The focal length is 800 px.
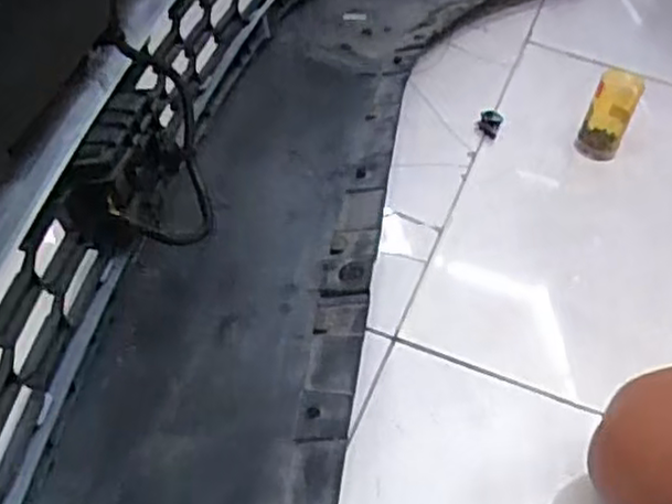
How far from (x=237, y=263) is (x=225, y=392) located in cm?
13.9

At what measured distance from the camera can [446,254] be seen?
0.81 meters

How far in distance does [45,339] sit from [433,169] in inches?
18.72

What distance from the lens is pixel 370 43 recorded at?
1.02 metres

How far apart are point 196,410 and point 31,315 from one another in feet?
0.48

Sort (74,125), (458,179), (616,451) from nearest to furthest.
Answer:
(616,451), (74,125), (458,179)

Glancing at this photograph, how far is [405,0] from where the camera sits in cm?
108.0

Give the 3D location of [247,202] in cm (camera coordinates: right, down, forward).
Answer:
(-8.5, -4.8, 77.6)

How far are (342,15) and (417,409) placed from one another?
2.070 ft

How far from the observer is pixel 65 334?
1.940 feet

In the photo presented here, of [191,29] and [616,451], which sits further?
[191,29]

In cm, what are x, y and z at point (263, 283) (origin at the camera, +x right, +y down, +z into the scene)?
(-6.5, 2.9, 72.4)

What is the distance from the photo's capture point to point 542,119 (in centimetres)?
99.5

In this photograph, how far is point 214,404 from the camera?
0.63 metres

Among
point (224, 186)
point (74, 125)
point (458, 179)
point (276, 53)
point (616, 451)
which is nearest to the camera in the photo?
point (616, 451)

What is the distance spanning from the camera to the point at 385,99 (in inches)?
36.90

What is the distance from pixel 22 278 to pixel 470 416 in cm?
36.0

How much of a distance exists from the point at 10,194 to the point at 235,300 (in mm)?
220

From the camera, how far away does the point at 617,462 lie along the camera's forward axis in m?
0.56

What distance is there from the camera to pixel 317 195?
81.3 cm

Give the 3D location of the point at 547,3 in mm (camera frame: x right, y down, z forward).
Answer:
(315, -369, 1183)

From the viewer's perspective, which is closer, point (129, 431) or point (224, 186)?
point (129, 431)

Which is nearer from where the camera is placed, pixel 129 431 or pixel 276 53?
pixel 129 431
